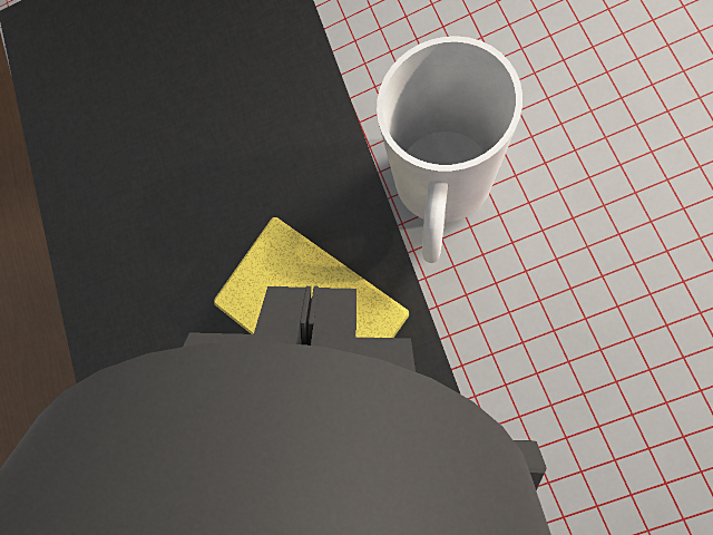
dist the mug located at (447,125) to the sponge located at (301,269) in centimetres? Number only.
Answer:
14
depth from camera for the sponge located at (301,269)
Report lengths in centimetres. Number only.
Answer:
29
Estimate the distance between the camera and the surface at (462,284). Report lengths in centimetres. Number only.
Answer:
30
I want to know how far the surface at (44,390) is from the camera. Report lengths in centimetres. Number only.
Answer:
113
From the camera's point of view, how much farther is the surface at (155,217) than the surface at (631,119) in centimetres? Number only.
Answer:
5
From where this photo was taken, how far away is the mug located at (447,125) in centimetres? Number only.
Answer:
30
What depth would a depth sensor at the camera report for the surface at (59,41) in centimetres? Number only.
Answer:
39
